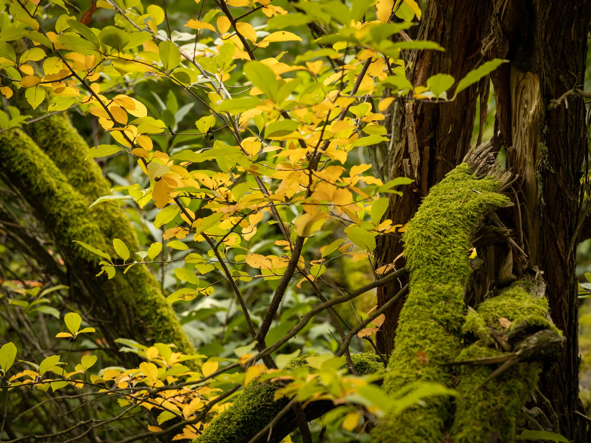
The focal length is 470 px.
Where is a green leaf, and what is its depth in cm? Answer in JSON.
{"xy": [478, 74], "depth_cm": 54.3}
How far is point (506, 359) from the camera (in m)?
0.563
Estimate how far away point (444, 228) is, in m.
0.713
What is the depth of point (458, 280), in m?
0.667
